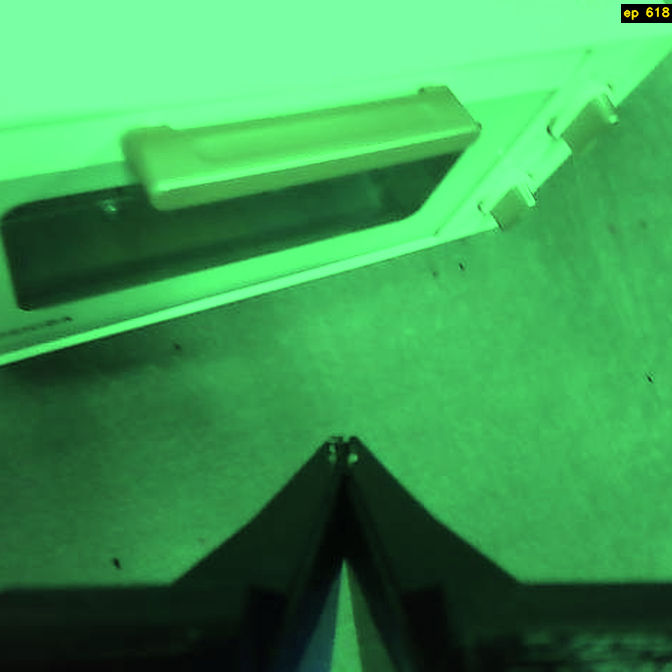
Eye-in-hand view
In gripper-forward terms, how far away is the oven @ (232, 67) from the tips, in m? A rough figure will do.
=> 0.13
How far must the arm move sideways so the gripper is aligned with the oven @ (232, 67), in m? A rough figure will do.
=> 0.04 to the left
